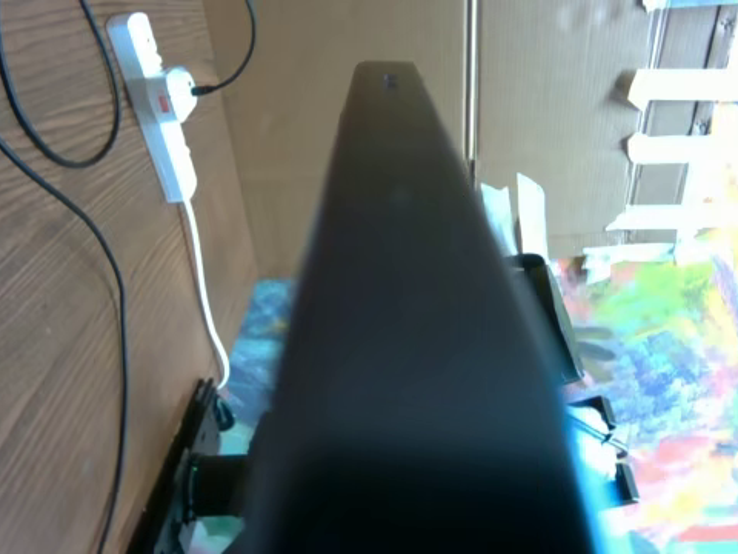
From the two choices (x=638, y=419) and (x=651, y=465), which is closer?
(x=638, y=419)

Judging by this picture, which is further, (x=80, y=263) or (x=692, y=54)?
(x=692, y=54)

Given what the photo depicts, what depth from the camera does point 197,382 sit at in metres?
0.653

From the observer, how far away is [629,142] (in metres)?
0.950

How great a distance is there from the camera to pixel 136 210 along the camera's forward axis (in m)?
0.520

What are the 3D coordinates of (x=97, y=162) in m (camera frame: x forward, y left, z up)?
(0.449, 0.253, 0.107)

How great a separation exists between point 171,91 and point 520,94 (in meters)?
0.625

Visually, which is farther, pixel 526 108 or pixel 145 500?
pixel 526 108

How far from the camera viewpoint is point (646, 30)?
2.825 feet

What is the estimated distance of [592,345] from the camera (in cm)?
117.6

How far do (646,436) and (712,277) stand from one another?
18.54 inches

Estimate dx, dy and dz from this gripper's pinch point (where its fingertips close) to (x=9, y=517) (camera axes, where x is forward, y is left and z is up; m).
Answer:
(0.211, 0.226, -0.122)

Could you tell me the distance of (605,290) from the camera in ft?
3.621

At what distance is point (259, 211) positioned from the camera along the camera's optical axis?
98.7 centimetres

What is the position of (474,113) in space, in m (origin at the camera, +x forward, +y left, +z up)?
(0.910, -0.187, 0.294)

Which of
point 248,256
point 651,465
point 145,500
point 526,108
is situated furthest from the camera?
point 651,465

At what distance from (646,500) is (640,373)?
1.621ft

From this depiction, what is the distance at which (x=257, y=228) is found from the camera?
100.3 cm

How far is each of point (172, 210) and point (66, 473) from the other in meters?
0.341

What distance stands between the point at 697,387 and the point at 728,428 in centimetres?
19.2

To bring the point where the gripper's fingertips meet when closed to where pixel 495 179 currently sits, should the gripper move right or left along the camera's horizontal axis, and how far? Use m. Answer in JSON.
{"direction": "right", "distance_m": 0.247}

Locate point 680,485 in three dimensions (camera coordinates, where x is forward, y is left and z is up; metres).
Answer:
(1.434, -0.868, -0.583)

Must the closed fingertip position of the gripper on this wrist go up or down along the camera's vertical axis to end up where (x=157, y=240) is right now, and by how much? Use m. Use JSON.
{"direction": "up", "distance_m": 0.076}

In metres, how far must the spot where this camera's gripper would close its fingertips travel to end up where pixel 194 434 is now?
0.552

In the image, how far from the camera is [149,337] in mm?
526

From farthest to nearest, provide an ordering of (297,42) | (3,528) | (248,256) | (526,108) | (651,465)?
(651,465) > (248,256) > (526,108) > (297,42) > (3,528)

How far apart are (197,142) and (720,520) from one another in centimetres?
176.7
